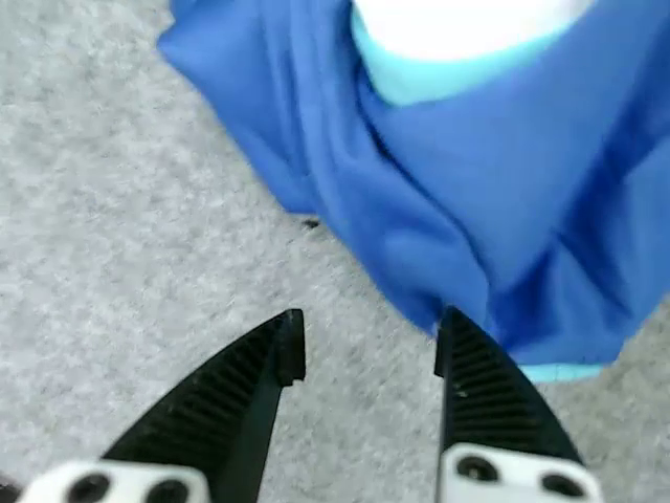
Checking: how far is the spot at pixel column 194, row 438 from my camera right now (millimetres)? No need to be exact.
85
How far is the spot at pixel column 56, row 158 away from the spot at pixel column 79, row 128 (millimetres)? No need to be exact.
16
From the camera's point of view, is the spot at pixel column 56, row 158 more than 400 mm away? (Y/N)
N
Is the spot at pixel column 81, row 61 in front of the spot at pixel column 230, row 421, as seen from the camera? (Y/N)
N
Determine the additional camera distance of the spot at pixel column 170, row 23 over the spot at pixel column 230, row 355. Answer in millimetres. No need to be exact.
53
